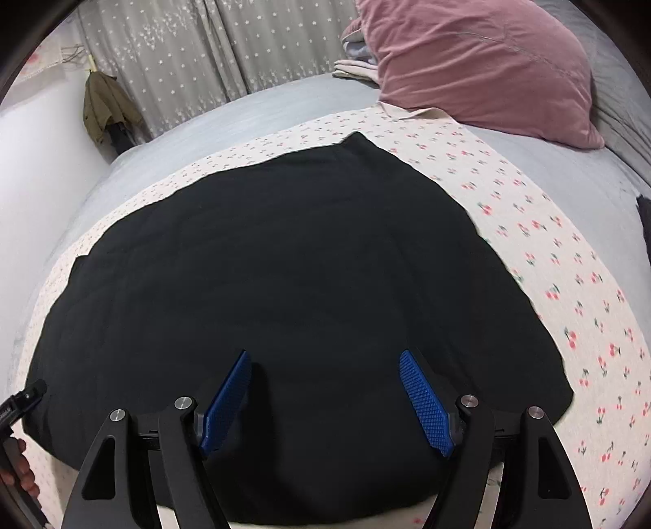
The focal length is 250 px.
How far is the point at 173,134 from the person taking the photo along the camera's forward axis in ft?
2.869

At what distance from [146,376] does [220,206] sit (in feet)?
0.590

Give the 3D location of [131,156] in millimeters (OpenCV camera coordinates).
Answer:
(-1048, -691, 914)

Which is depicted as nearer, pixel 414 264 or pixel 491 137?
pixel 414 264

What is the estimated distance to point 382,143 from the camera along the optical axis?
0.330 m

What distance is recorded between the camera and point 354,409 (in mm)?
114

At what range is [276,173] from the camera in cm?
26.1

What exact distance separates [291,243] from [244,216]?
67mm

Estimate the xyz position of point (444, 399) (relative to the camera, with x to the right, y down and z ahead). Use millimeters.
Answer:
(43, 41, 75)

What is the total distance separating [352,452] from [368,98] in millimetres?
702

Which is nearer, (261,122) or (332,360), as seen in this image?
(332,360)

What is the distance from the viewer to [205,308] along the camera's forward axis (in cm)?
16.4

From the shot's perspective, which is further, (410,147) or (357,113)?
(357,113)

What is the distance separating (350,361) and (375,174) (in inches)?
7.19

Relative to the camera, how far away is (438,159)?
0.279 m

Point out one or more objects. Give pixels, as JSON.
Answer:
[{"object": "pink pillow", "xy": [488, 61]}, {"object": "curtain", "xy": [183, 49]}, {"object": "olive jacket", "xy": [108, 106]}, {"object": "cherry-print sheet", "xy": [549, 265]}]

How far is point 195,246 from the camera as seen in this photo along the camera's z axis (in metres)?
0.206

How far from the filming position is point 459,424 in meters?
0.063
